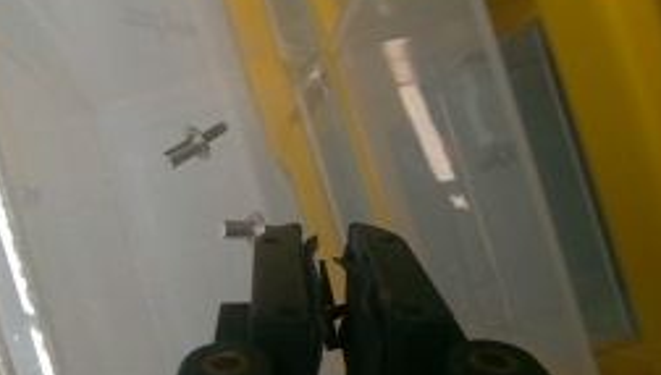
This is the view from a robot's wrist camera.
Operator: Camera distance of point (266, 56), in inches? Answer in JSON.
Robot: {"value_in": 10.1}
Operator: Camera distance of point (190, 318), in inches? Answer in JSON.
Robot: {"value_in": 10.1}
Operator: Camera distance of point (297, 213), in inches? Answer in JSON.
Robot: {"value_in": 10.7}
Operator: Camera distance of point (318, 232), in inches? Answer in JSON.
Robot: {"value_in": 10.0}
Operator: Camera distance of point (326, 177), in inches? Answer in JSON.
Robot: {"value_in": 9.9}
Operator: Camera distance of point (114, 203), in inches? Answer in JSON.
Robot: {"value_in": 10.0}
